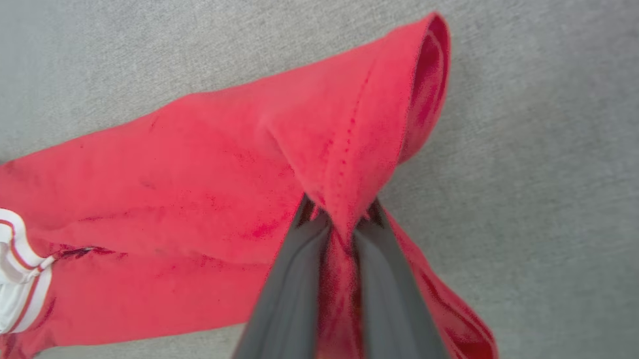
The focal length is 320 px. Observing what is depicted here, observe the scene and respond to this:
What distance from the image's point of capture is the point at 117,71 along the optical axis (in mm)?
231

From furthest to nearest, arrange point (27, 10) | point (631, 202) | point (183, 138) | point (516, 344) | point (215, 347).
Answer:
point (27, 10)
point (215, 347)
point (183, 138)
point (516, 344)
point (631, 202)

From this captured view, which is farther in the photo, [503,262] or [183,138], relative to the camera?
[183,138]

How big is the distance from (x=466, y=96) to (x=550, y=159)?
4.4 centimetres

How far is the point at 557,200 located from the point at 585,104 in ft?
0.136

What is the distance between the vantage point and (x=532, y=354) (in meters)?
0.139

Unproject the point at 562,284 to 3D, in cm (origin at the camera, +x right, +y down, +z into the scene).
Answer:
(10.4, 4.5, 13.2)

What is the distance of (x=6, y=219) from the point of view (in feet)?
0.922

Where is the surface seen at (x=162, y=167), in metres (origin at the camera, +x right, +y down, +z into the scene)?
(-0.093, -0.008, 0.193)

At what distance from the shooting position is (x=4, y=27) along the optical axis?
1.120 ft

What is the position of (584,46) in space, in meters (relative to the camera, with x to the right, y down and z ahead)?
(0.110, -0.055, 0.121)

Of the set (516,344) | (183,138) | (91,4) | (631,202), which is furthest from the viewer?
(91,4)

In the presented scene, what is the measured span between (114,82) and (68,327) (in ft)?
0.669

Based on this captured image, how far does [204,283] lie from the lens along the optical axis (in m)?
0.207

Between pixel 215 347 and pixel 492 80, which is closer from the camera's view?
pixel 492 80

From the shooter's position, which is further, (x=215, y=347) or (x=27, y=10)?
(x=27, y=10)

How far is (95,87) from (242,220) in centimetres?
16.9

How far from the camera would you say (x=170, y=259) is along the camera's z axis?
8.51 inches

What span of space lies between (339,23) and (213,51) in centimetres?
8.2

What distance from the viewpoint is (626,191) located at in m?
0.119

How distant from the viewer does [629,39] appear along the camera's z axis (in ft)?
0.376

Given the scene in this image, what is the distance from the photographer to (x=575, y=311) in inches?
5.14

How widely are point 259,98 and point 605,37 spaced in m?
0.156
